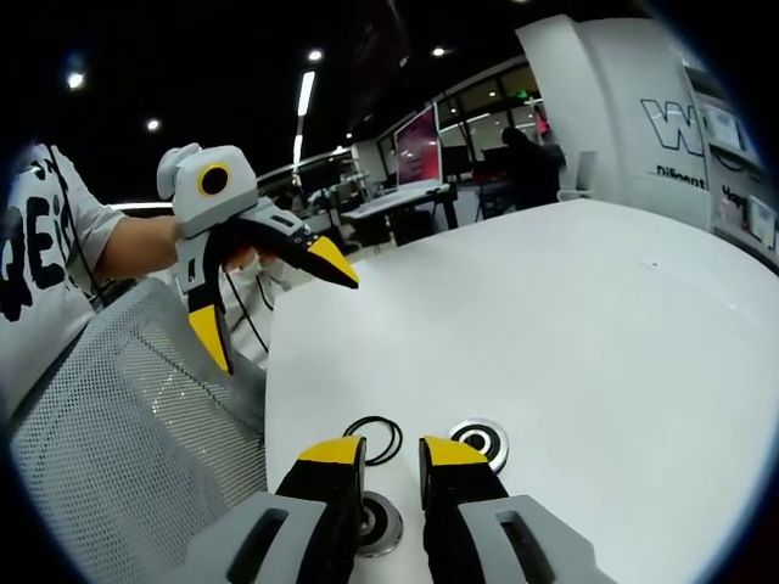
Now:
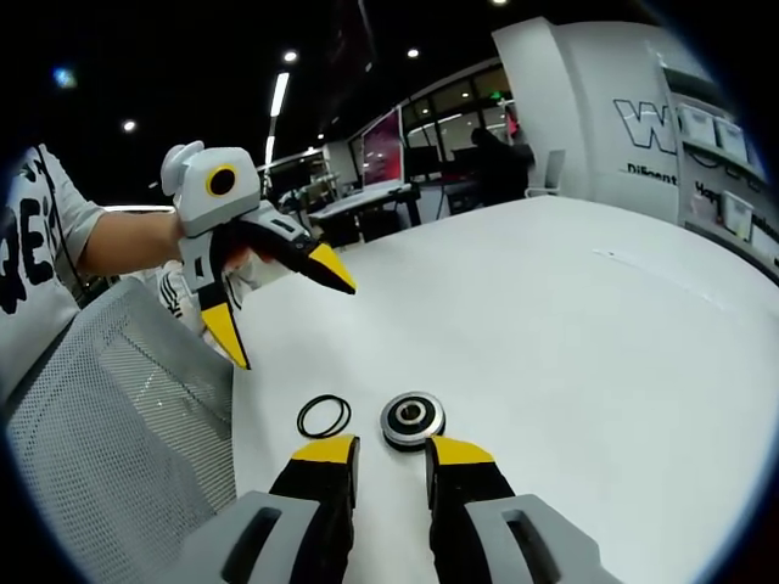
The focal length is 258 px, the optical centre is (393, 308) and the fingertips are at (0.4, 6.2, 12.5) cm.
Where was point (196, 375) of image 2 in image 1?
[222, 381]
